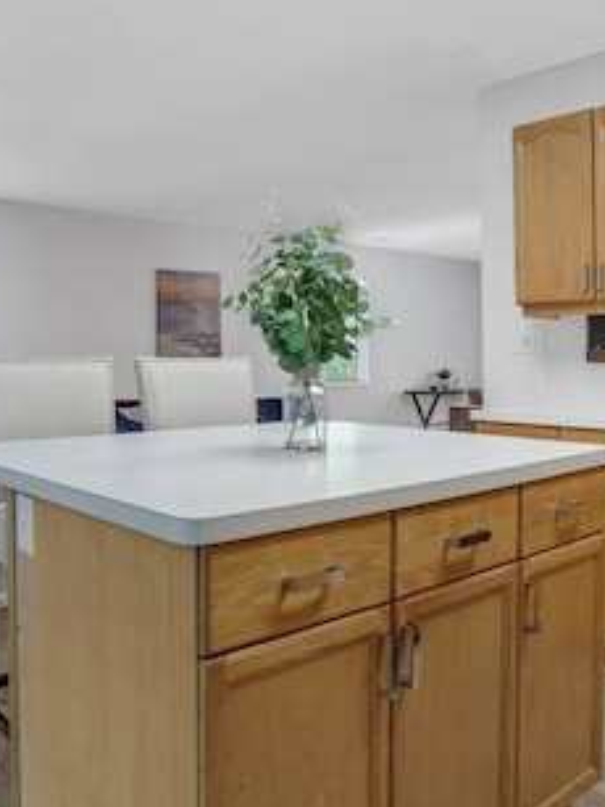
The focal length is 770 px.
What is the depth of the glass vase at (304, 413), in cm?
187.4
